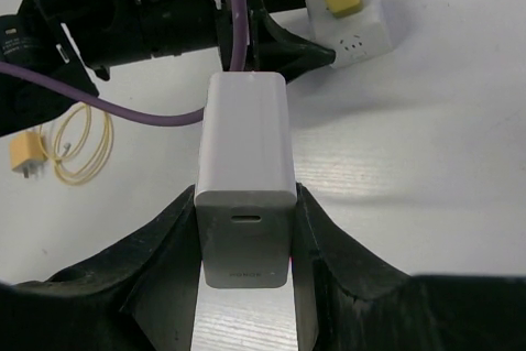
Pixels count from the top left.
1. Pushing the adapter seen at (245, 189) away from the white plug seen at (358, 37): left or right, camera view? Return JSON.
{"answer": "left"}
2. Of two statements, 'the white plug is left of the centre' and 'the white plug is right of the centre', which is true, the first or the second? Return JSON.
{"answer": "the second"}
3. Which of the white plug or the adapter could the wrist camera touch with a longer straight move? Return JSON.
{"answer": "the white plug"}
